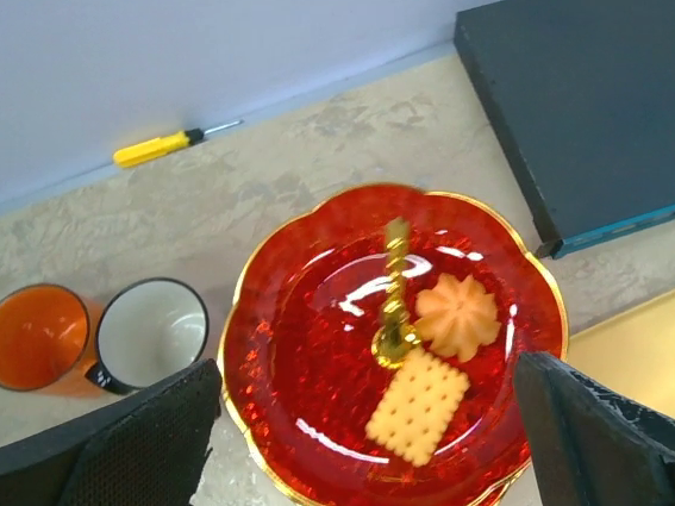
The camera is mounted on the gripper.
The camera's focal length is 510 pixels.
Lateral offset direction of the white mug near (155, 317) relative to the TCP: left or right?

The answer is left.

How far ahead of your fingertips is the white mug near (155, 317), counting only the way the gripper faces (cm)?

Around 18.7 centimetres to go.

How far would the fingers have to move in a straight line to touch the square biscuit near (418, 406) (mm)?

That's about 97 millimetres.

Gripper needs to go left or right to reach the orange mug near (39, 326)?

Left.

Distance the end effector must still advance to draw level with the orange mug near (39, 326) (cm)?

Around 18.4 centimetres to go.

